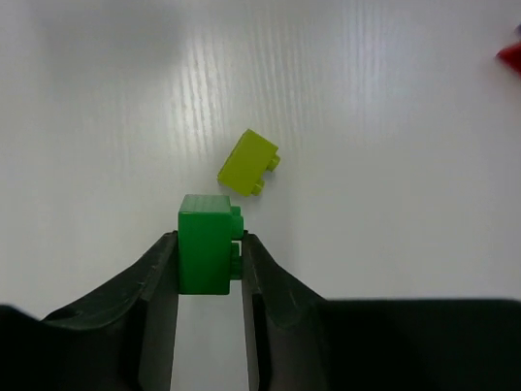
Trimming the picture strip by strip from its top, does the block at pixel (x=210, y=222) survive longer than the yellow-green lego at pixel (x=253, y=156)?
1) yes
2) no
1) yes
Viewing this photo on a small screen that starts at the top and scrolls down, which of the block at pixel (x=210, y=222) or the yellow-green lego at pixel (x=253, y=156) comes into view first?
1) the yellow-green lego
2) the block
1) the yellow-green lego
